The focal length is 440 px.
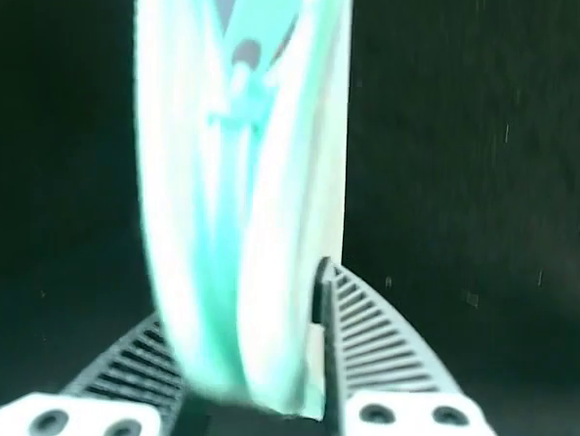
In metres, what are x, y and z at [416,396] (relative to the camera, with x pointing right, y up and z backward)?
(0.022, -0.032, -0.081)

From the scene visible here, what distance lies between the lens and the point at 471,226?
0.264 metres

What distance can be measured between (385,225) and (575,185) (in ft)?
0.368

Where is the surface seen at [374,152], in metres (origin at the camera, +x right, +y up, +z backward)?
(0.050, 0.039, -0.264)

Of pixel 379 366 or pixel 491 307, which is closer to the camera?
pixel 379 366

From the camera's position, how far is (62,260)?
26.7 cm

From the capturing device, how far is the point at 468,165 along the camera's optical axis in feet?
0.870

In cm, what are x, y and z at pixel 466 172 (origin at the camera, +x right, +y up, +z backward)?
(10.3, 2.7, -26.5)

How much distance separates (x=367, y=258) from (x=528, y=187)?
0.103 meters

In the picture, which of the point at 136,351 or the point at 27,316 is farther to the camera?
the point at 27,316

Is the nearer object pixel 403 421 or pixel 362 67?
pixel 403 421

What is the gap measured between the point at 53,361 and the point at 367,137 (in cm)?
23.3

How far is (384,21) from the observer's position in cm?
26.2

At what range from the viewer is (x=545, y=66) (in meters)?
0.265

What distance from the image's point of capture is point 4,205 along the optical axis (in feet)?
0.877

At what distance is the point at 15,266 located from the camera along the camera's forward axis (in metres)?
0.268

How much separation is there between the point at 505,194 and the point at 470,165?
0.026 meters

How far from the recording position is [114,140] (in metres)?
0.266

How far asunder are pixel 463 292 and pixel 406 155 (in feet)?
0.282

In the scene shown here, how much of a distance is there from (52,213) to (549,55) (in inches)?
12.28

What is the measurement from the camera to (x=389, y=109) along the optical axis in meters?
0.264
